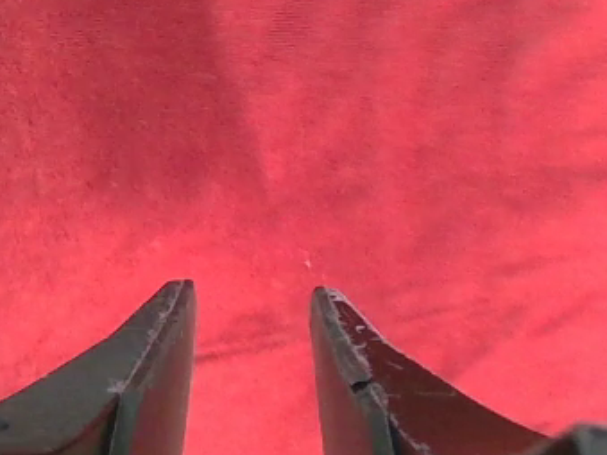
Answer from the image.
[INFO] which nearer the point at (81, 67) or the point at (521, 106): the point at (81, 67)
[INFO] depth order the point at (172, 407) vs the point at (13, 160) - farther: the point at (13, 160)
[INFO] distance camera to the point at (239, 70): 6.4 inches
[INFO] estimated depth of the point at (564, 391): 9.3 inches
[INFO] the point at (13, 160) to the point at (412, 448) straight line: 5.2 inches
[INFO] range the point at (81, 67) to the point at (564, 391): 7.2 inches
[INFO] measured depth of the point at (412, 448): 2.7 inches
